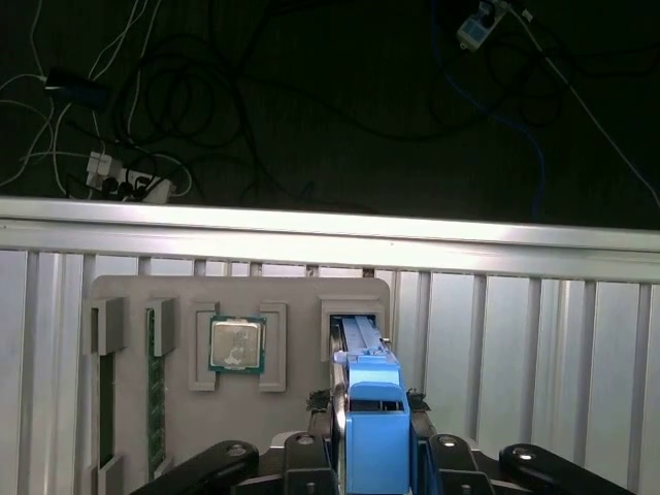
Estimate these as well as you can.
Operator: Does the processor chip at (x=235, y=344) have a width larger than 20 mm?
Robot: Yes
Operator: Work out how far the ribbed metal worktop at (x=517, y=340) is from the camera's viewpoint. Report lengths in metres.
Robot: 0.286
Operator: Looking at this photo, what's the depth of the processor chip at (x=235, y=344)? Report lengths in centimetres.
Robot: 26.5
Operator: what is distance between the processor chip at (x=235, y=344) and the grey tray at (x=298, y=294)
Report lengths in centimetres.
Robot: 5.3
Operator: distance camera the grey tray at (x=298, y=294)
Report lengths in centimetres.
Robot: 27.8
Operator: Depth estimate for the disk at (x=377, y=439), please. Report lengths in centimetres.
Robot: 12.9
